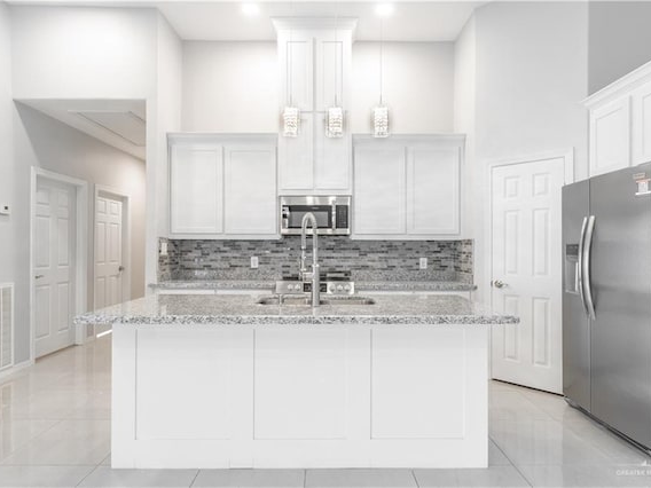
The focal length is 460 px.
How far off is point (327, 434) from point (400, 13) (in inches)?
158

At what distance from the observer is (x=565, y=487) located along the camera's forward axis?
2.34m

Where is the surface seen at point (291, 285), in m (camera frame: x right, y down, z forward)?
(-0.29, 0.36, 3.92)

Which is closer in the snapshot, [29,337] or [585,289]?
[585,289]

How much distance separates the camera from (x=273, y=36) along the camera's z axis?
5039 mm

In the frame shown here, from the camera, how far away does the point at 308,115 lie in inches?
184

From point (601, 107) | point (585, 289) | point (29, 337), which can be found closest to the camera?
point (585, 289)

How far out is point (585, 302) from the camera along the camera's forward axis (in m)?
3.17

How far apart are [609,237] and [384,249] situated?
247cm

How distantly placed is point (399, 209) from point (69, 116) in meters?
3.76

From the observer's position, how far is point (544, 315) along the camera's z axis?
4019 mm

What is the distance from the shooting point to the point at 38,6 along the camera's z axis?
4.34 meters

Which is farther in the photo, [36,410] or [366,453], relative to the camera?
[36,410]

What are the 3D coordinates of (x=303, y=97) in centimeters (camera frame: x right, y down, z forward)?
(-23, -150, 469)

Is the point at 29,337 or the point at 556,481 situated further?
the point at 29,337

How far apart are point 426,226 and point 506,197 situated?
0.84 m

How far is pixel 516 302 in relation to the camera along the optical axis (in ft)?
13.8

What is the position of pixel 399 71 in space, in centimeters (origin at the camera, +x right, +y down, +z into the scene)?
(84, -196, 520)

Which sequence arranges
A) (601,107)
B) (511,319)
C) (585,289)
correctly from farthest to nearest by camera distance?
(601,107)
(585,289)
(511,319)

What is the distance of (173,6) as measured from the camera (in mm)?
4374

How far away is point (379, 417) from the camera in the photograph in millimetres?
2447

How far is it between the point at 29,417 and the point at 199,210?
2.38 m

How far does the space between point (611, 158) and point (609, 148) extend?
0.29 feet
